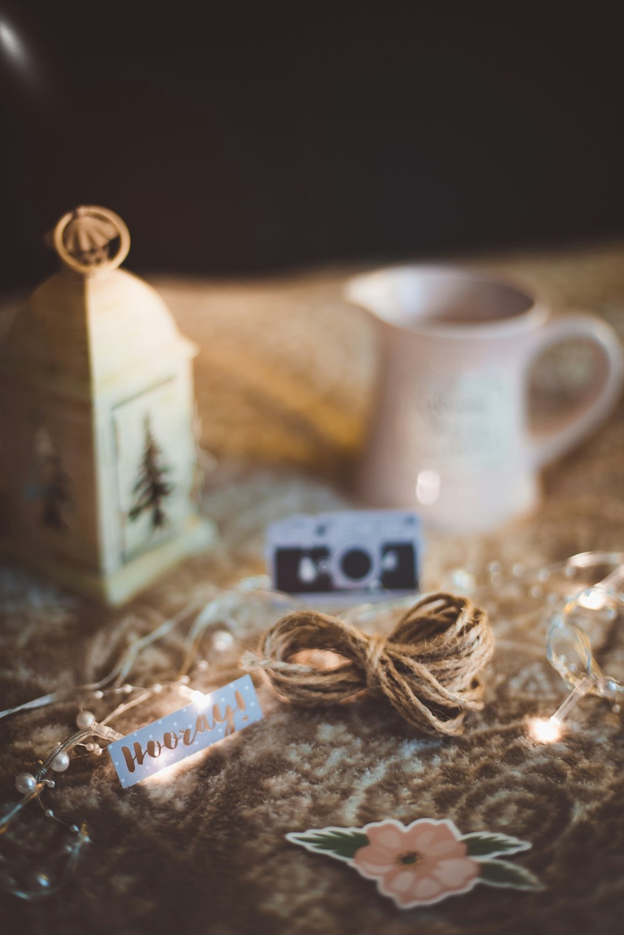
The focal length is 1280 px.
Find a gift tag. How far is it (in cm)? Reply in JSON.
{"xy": [186, 731], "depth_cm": 44.6}
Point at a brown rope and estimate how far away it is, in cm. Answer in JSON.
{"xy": [386, 664], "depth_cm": 44.7}
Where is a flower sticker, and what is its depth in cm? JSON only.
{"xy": [423, 858], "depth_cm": 41.4}
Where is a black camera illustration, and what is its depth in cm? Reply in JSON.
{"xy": [345, 553], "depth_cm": 52.1}
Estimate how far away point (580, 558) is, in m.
0.561
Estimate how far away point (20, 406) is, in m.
0.519
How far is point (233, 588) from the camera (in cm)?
54.5
